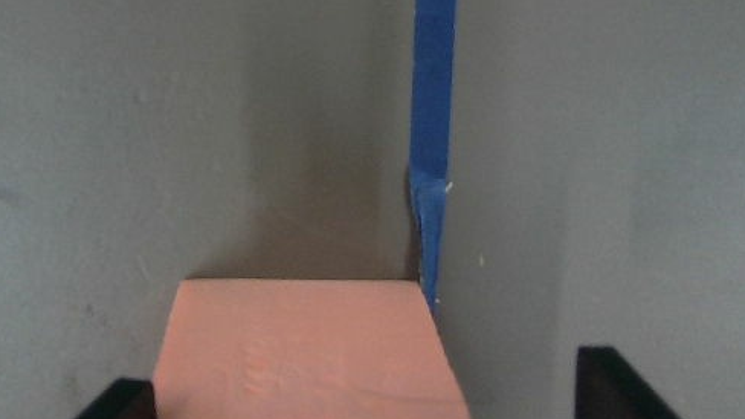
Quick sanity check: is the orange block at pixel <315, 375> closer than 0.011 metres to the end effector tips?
no
